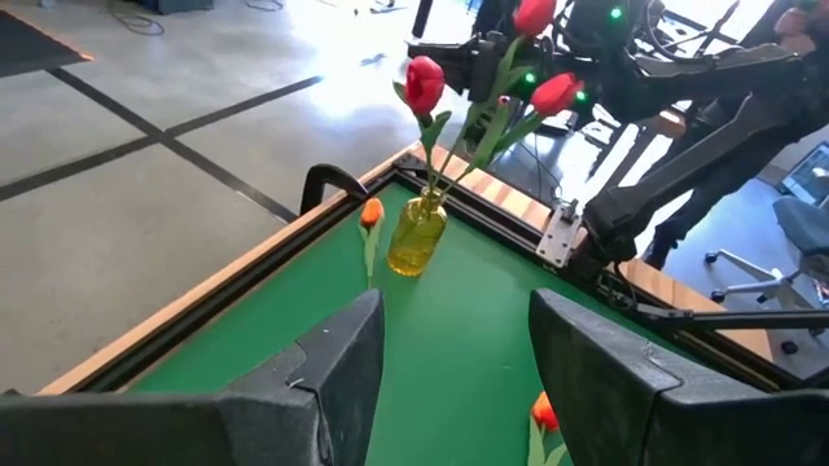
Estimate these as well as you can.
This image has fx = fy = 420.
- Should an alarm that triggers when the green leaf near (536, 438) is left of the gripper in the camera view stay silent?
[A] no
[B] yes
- [B]
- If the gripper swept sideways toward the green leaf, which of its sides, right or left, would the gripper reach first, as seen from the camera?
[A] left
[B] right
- [A]
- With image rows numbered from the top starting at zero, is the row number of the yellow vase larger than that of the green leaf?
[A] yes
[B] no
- [B]
